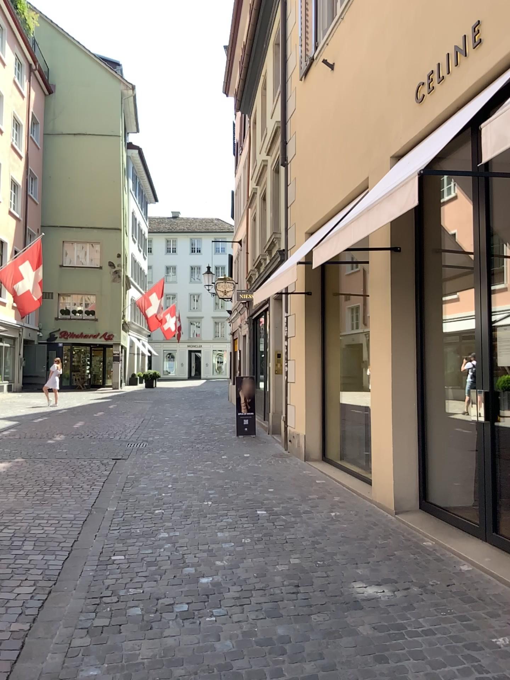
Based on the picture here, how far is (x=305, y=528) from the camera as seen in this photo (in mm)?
4910

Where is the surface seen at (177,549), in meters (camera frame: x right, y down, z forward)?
(-0.61, 1.66, 4.45)

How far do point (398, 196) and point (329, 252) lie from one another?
1030 mm

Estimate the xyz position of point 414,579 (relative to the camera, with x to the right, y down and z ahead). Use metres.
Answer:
(1.06, 1.62, 3.81)

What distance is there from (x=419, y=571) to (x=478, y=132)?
2871 millimetres

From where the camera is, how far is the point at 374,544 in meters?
4.49

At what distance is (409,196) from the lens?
369 cm

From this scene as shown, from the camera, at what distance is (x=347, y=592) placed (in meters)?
3.61

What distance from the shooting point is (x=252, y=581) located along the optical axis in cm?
381

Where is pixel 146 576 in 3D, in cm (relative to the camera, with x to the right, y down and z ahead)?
(-76, 166, 394)

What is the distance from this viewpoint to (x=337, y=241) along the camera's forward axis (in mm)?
4512

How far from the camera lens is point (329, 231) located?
469cm

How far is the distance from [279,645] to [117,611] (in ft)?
3.50

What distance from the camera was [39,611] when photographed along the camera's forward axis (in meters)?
3.45

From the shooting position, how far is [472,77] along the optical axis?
4.18m
